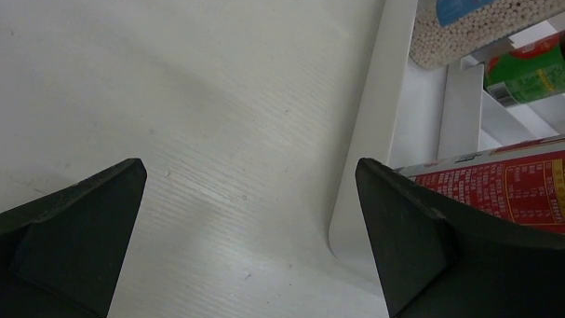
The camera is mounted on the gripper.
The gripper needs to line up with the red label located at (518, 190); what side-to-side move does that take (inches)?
5.0 in to the right
